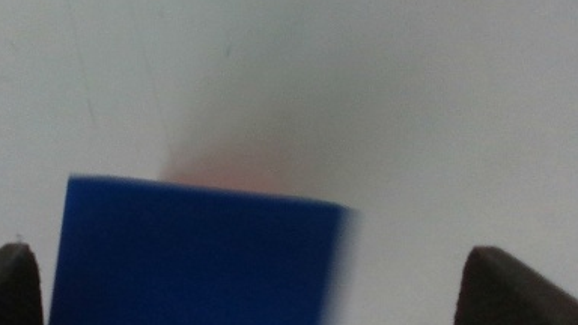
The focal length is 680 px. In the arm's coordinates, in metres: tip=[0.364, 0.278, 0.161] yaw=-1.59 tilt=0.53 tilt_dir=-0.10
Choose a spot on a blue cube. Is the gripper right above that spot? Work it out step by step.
Blue cube: at (194, 292)
Going straight down, the gripper lands at: (231, 301)
Gap right in the image ≈ -0.008 m
Gap up in the image ≈ 0.001 m
Image right, in the arm's axes = (cos(yaw), sin(yaw)) = (cos(-1.59), sin(-1.59)) = (-0.019, -1.000)
Image up, in the arm's axes = (-sin(yaw), cos(yaw)) = (1.000, -0.019)
Move = gap right × image right + gap up × image up = -0.008 × (-0.019, -1.000) + 0.001 × (1.000, -0.019) = (0.001, 0.008) m
Goal = tip + move = (0.364, 0.278) + (0.001, 0.008) = (0.365, 0.286) m
Distance to move = √(0.001² + 0.008²) = 0.008 m
Lined up (within 0.02 m)? 0.008 < 0.02, so yes
